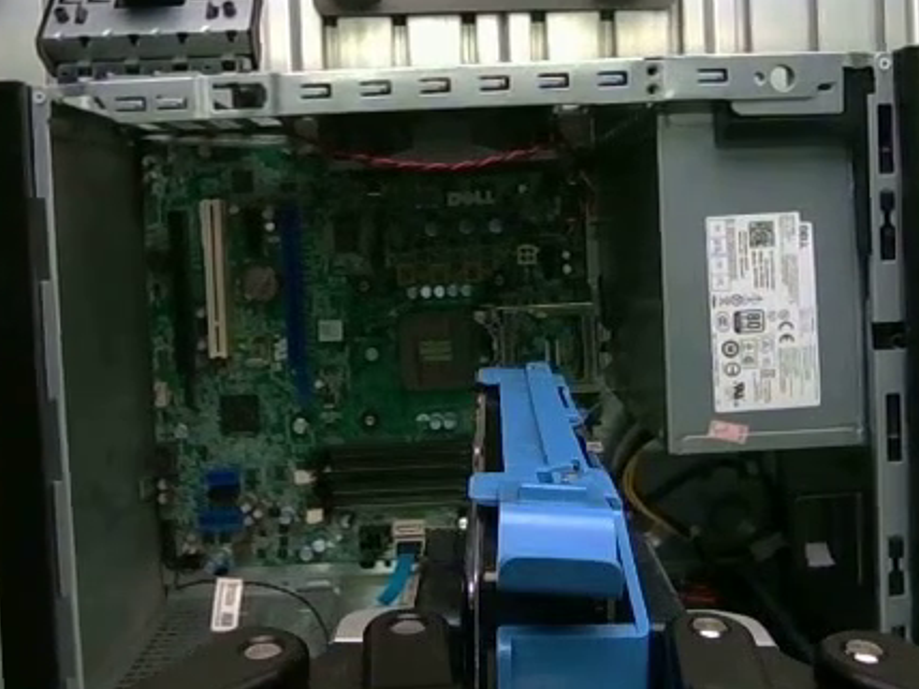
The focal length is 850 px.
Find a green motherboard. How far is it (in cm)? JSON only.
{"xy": [378, 320], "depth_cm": 47.1}
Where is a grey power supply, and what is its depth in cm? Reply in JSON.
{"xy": [763, 299], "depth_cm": 33.4}
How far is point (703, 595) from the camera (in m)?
0.44
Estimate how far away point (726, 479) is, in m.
0.49
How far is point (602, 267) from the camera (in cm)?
46.9
